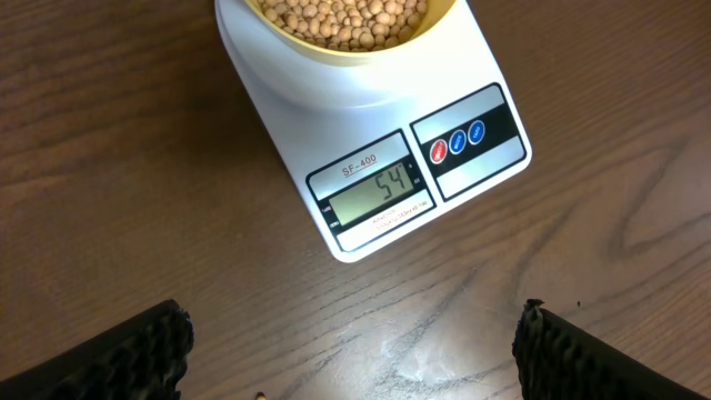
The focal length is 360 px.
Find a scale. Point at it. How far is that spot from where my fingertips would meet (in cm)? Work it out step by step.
Where the fingertips would meet: pixel (355, 328), depth: about 9.5 cm
Scale: pixel (398, 133), depth: about 22.5 cm
Ahead = object depth - fingertip depth = 22.5 - 9.5 = 13.0 cm
Right of the fingertips: about 2.5 cm
Down from the fingertips: about -7.5 cm
Distance = sqrt(ahead^2 + right^2 + down^2) = sqrt(13.0^2 + 2.5^2 + (-7.5)^2) = 15.2 cm
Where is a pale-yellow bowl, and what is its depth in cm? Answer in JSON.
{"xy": [337, 60], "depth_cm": 18.8}
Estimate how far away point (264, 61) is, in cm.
20.1
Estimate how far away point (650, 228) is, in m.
0.272
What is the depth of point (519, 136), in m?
0.241
